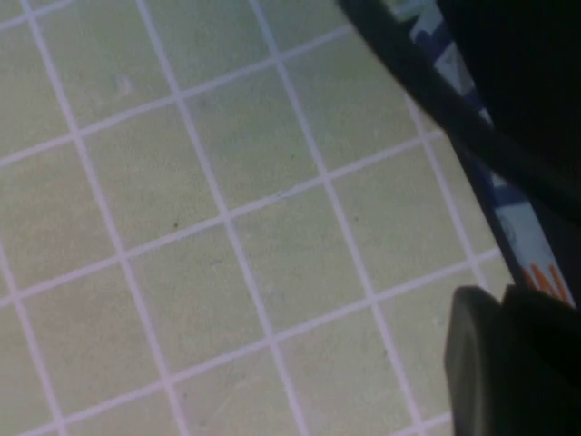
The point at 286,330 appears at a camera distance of 20.3 centimetres.
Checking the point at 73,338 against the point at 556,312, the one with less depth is the point at 556,312.
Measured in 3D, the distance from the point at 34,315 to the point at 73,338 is 1.7 centimetres.
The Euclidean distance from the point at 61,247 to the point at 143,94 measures 6.5 centimetres.
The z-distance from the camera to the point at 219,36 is 20.9 centimetres.
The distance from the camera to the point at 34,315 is 20.5 centimetres.
